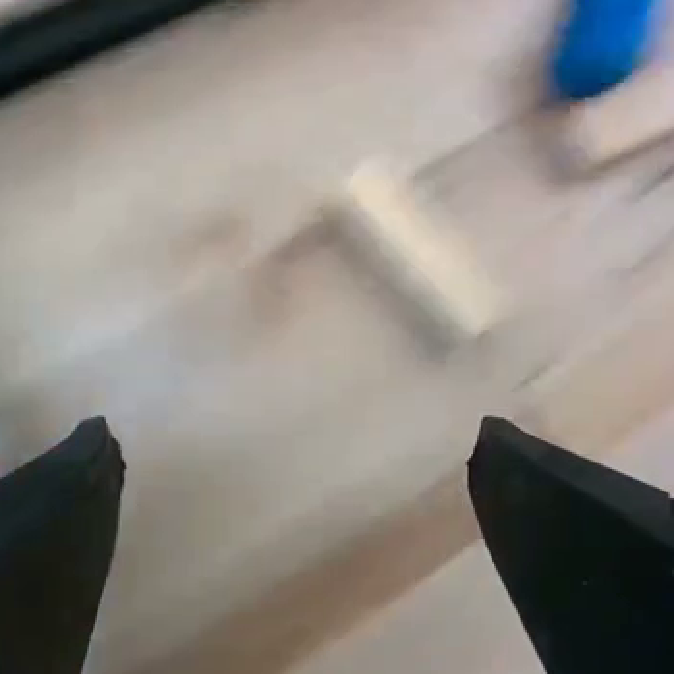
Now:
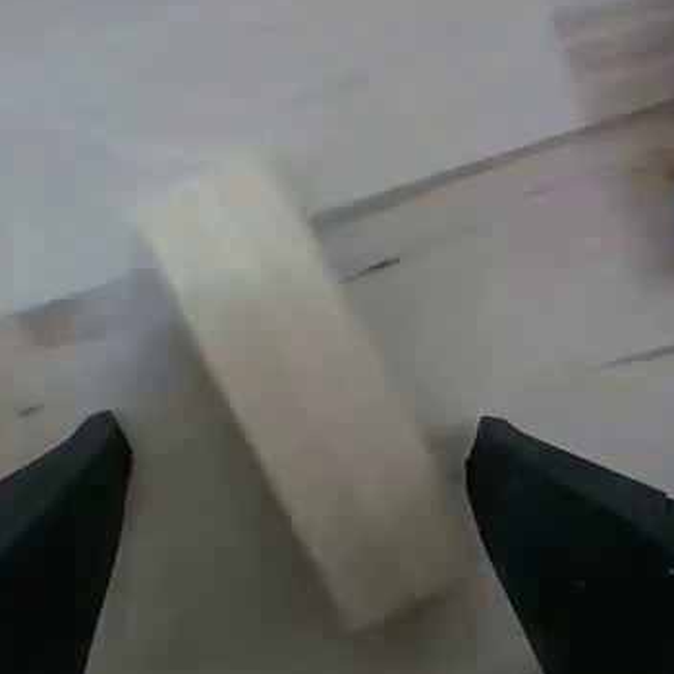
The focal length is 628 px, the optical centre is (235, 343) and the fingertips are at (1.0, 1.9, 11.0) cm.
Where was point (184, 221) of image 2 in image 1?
[359, 198]
